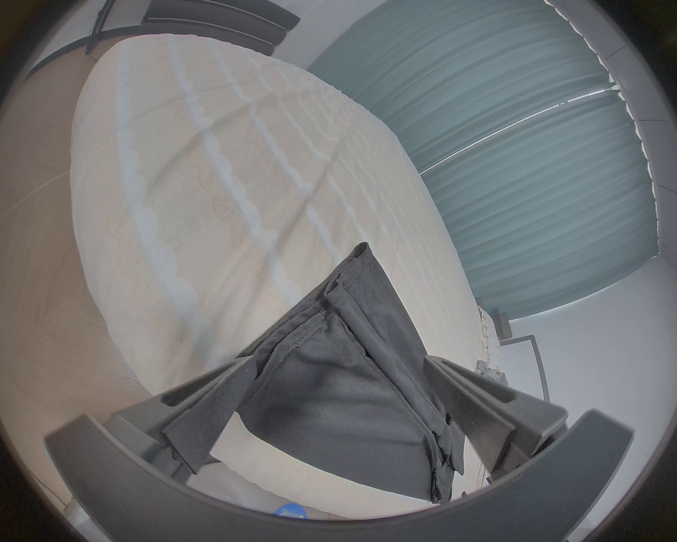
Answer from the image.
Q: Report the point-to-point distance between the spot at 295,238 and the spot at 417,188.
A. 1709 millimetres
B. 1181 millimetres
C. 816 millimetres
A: C
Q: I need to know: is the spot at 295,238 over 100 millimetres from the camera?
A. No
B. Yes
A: B
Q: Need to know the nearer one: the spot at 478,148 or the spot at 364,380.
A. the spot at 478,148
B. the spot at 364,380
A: B
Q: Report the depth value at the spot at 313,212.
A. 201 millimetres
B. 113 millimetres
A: A
